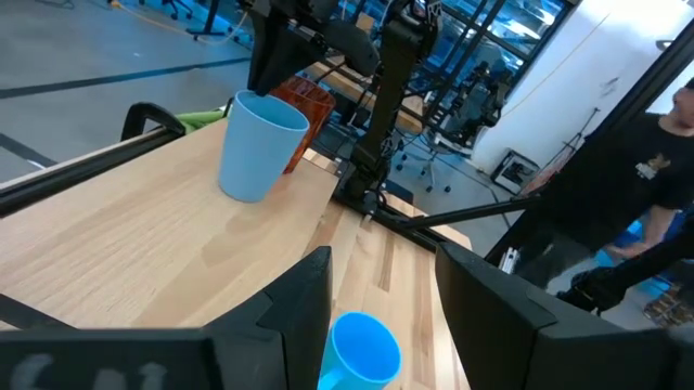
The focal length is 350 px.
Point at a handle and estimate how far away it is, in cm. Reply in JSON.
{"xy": [336, 375], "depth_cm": 35.0}
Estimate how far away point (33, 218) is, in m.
0.25
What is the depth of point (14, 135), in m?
1.75
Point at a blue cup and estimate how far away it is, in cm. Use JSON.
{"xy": [268, 125], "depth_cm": 33.2}
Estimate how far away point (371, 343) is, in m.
0.42
